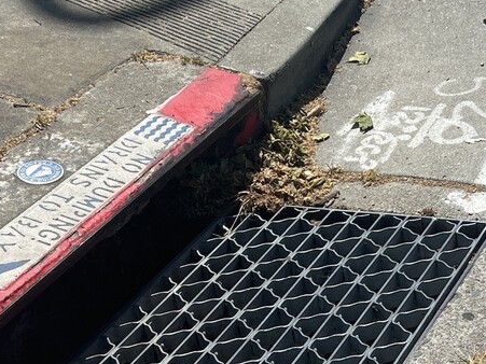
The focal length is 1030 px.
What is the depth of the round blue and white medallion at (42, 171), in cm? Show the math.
Opposite edges: (15, 174), (64, 171)
True span ≈ 17.6 cm
Apparent span = sqrt((64 - 15)^2 + (174 - 171)^2) = 49 px
Depth = focal length * true span / apparent span = 1030 * 17.6 / 49 = 370.0 cm
